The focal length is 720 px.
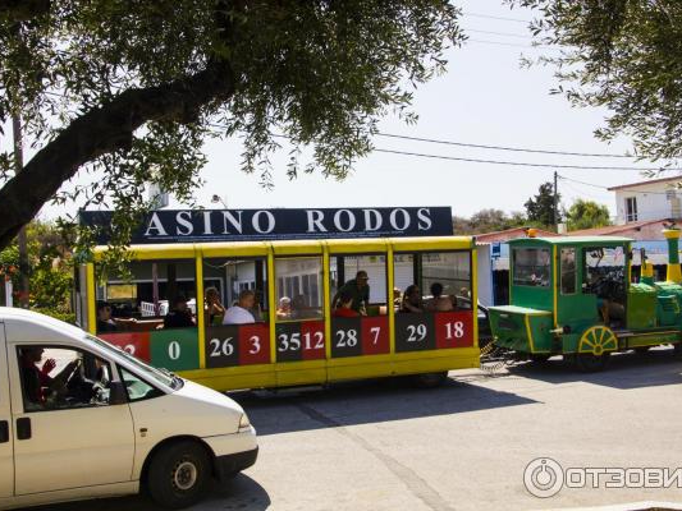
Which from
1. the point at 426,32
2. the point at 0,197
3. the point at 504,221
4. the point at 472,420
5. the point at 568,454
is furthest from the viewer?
the point at 504,221

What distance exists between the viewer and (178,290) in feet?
35.5

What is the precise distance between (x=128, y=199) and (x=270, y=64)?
70.2 inches

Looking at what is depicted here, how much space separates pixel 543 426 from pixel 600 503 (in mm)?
3028

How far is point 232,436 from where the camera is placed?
6.76 metres

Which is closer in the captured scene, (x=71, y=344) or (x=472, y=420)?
(x=71, y=344)

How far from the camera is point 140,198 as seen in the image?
4343 mm

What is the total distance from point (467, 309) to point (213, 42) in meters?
8.71

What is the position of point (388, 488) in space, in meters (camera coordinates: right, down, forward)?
(0.46, 2.26, 6.92)

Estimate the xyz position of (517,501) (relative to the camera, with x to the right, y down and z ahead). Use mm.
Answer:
(1587, 2215, 6459)

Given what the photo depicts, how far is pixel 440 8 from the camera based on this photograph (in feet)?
19.5

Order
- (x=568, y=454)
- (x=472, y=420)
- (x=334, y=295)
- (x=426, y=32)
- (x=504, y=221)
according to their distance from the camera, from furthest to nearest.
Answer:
(x=504, y=221) → (x=334, y=295) → (x=472, y=420) → (x=568, y=454) → (x=426, y=32)

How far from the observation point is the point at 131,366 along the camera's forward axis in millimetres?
6572

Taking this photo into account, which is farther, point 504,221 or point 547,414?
point 504,221

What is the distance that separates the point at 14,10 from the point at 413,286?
9.12 meters

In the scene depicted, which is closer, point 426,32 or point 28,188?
point 28,188

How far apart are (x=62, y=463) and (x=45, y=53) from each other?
3403mm

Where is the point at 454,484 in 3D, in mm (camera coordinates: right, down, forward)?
(1112, 2243, 7008)

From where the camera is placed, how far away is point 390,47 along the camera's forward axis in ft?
19.8

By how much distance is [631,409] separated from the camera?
10.3 meters

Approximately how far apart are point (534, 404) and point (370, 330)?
2.78 m

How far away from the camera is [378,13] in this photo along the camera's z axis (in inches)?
226

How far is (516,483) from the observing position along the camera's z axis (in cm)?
699
